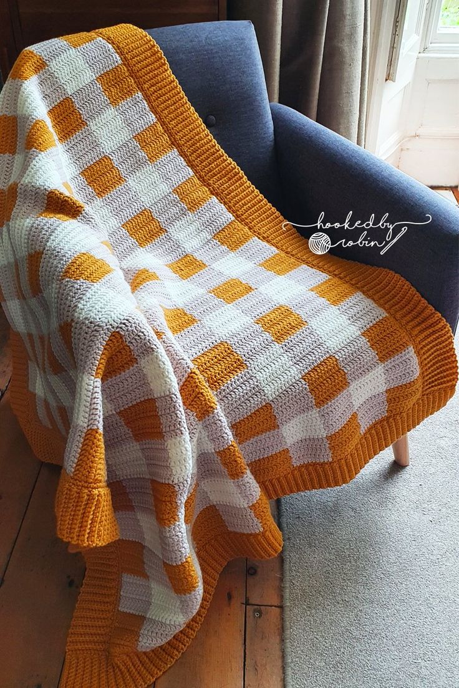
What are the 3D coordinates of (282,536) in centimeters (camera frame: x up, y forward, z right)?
(-36, 111, 10)

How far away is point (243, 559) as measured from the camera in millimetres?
1142

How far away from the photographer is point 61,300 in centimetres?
82

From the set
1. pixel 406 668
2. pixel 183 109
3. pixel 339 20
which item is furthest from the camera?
pixel 339 20

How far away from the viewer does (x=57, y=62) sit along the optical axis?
1.08m

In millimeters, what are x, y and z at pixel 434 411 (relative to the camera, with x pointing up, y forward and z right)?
(-126, 1108, 383)

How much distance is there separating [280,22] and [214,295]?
2.63ft

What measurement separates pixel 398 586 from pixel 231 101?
1.01 meters

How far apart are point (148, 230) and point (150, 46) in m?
0.35

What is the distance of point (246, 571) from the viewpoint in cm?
112

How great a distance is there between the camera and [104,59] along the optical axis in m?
1.12

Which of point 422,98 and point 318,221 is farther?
point 422,98

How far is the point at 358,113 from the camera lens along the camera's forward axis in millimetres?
1693

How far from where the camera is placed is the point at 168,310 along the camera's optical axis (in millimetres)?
1009

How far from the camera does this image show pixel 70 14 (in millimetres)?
1356

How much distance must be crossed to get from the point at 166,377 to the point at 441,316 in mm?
511

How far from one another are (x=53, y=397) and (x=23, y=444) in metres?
0.39

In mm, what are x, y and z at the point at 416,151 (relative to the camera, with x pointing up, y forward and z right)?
(694, 2135, 671)

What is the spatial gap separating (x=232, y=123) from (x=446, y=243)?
1.80 ft

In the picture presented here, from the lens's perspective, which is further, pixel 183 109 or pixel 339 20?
pixel 339 20

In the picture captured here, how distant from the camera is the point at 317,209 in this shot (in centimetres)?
121

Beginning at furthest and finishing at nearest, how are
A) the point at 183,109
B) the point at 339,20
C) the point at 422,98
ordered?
the point at 422,98
the point at 339,20
the point at 183,109
